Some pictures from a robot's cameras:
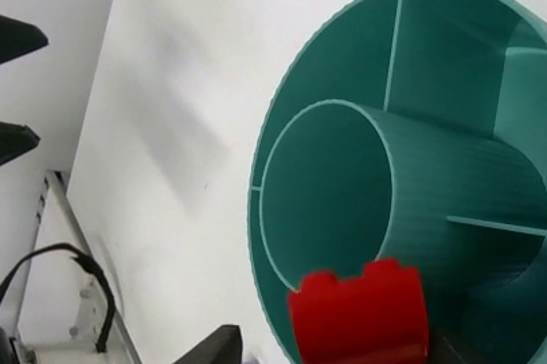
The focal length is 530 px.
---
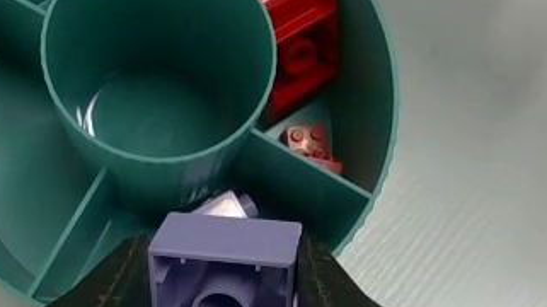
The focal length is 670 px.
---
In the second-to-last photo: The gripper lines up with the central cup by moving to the right.
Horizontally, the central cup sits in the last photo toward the left.
